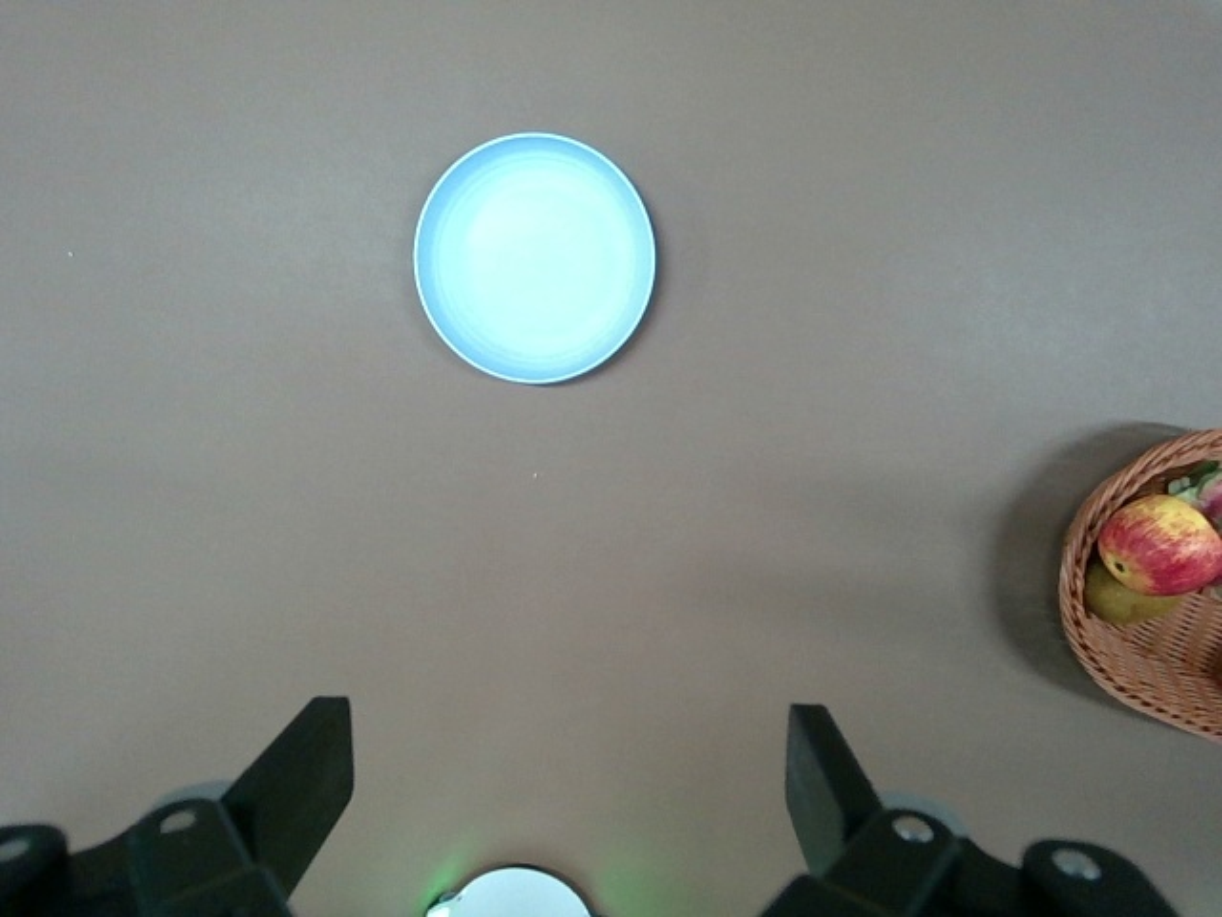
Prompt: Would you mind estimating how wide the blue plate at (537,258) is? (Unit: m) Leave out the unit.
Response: 0.200

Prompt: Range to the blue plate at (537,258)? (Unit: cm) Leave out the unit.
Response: 62.0

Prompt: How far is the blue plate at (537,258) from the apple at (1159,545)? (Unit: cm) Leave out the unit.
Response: 51.8

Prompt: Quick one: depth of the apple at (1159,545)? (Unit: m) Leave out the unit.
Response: 0.522

